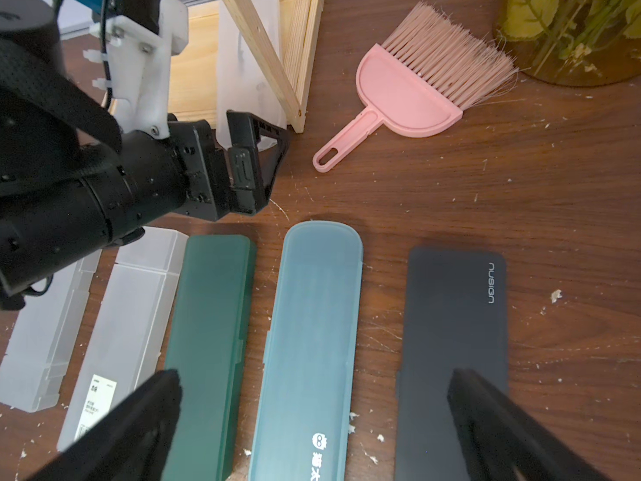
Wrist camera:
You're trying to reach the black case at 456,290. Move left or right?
Right
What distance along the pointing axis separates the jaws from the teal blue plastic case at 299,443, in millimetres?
69 mm
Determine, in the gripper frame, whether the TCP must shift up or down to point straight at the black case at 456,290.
Down
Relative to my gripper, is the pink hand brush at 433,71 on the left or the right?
Right
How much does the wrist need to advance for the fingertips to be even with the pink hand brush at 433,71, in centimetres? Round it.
27 cm
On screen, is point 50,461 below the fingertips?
Yes
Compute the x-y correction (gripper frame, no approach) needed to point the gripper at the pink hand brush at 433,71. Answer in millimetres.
Right: 133 mm, then up: 83 mm
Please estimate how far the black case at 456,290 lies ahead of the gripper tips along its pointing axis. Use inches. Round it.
5 in
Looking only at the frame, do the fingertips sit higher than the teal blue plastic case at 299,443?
Yes
